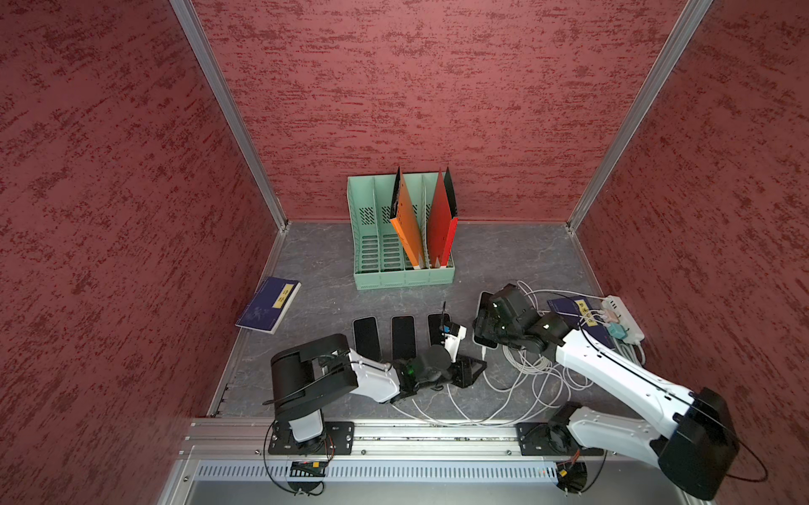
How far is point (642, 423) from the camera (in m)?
0.522
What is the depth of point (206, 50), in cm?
77.4
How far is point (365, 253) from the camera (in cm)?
112.6
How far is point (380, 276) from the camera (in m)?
0.982
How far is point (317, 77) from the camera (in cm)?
84.1
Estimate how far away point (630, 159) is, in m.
0.955
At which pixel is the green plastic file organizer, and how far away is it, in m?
(381, 260), 1.112 m
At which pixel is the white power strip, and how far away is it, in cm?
(635, 335), 90.3 cm
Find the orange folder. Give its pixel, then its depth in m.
(404, 221), 0.858 m
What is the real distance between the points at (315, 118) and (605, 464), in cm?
120.0
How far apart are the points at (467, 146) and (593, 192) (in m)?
0.524
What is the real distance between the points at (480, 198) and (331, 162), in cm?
56.6
